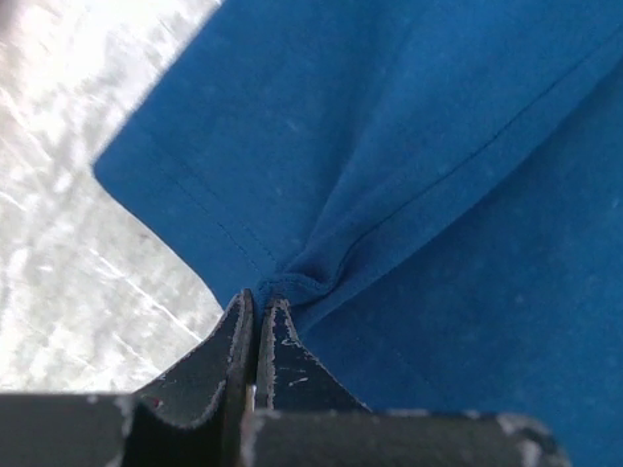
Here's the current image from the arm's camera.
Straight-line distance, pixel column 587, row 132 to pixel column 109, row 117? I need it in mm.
The straight-line distance between pixel column 587, row 132 and pixel column 109, row 117 is 169 mm.
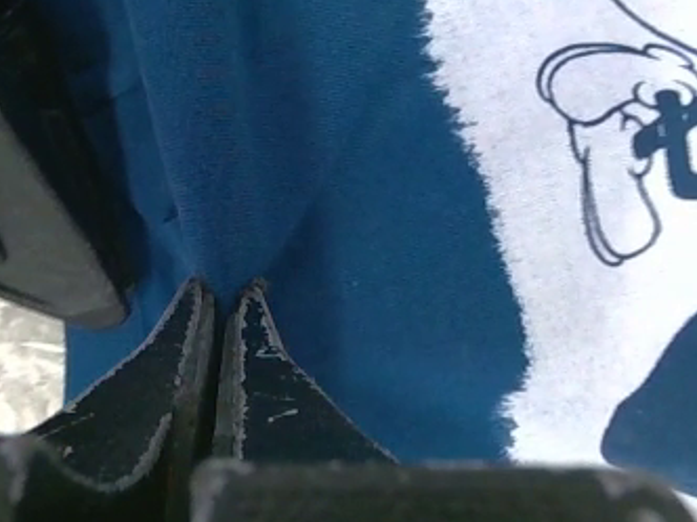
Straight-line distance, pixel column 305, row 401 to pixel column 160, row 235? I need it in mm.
The straight-line distance between pixel column 305, row 401 and pixel column 160, row 235 is 133 mm.
